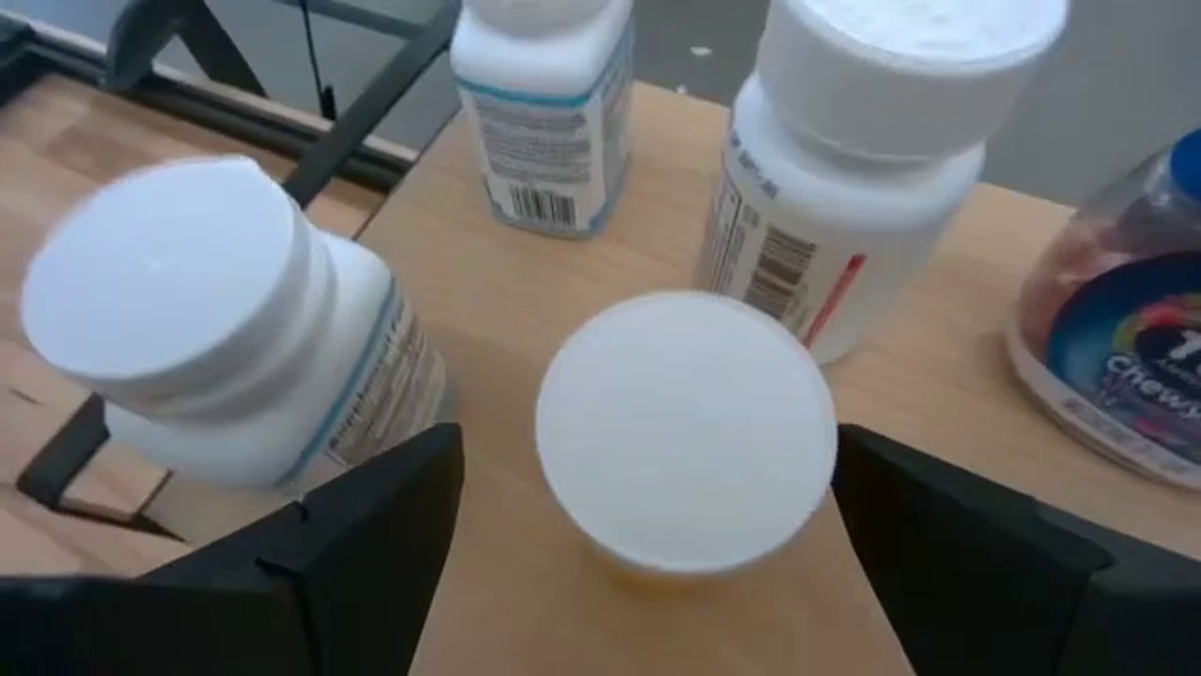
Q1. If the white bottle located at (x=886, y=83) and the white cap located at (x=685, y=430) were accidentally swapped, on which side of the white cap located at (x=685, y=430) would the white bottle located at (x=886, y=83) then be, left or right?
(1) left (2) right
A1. 1

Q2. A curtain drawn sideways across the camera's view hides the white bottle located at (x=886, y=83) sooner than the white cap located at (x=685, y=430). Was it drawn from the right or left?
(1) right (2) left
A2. 1

